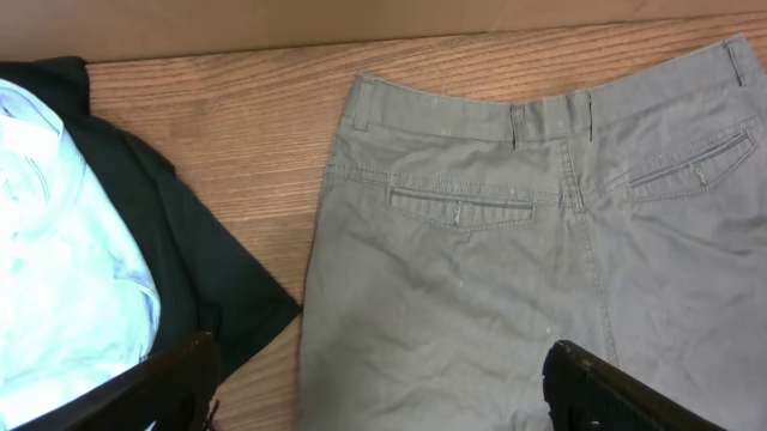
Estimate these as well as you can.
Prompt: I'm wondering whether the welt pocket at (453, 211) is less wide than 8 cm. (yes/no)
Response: yes

